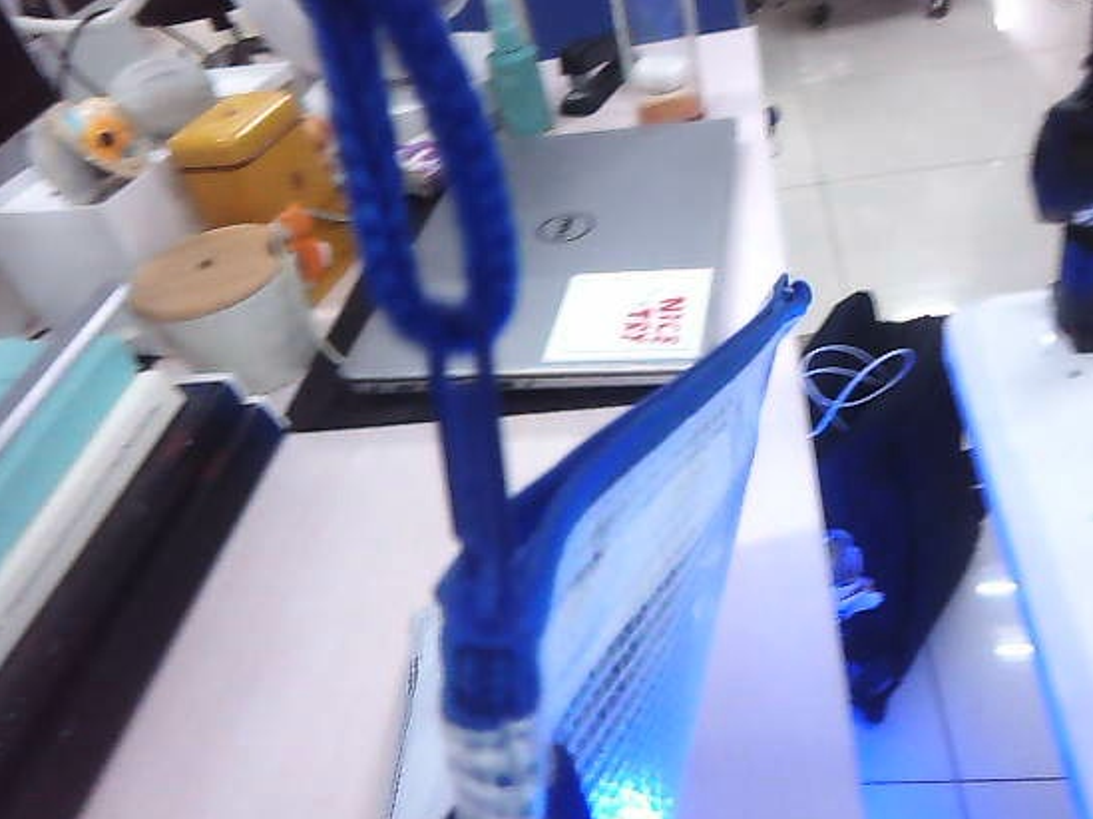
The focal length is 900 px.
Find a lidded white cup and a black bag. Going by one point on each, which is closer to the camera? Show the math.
Lidded white cup: at (231, 299), depth ≈ 54.0 cm
Black bag: at (908, 473), depth ≈ 104.2 cm
Compare the depths: 54.0 < 104.2
Closer: lidded white cup
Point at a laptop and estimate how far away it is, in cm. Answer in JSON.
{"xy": [582, 232], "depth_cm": 62.6}
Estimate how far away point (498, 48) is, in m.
0.755
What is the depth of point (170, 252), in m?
0.585
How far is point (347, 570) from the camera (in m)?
0.458
